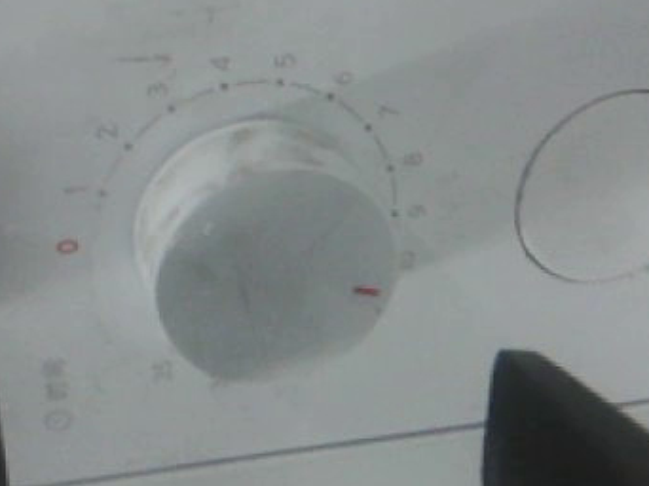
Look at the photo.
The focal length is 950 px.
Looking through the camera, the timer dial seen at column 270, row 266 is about 136 mm away.
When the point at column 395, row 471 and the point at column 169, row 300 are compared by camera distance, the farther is the point at column 395, row 471.
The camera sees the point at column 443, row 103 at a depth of 149 mm.
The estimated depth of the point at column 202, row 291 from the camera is 135 mm.
